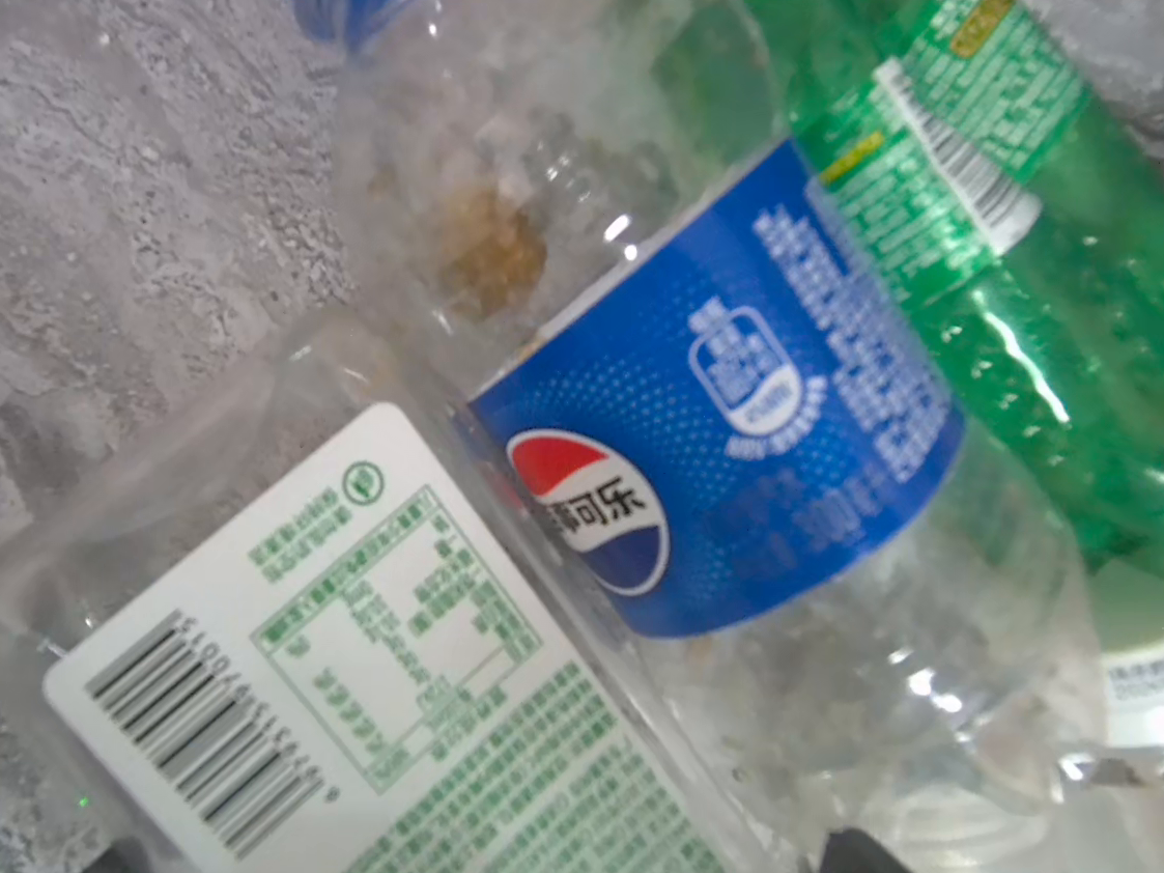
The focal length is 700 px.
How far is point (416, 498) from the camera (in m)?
0.089
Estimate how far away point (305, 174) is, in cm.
12.5
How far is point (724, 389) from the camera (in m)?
0.078
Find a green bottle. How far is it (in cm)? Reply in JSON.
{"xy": [1122, 348], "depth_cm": 10.6}
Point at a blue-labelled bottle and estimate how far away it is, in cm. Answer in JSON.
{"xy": [603, 249], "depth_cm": 7.9}
